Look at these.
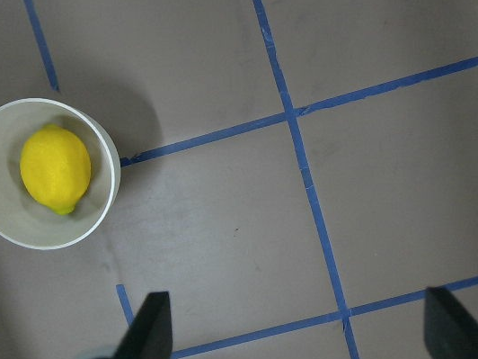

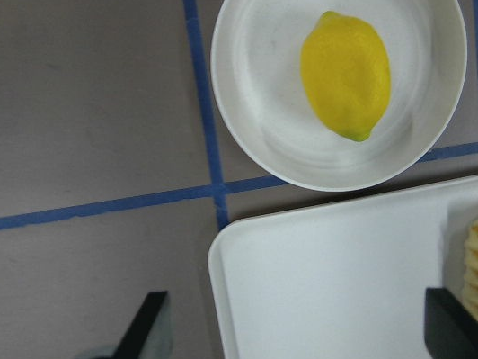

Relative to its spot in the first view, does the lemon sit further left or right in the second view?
right
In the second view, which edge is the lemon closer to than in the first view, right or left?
right
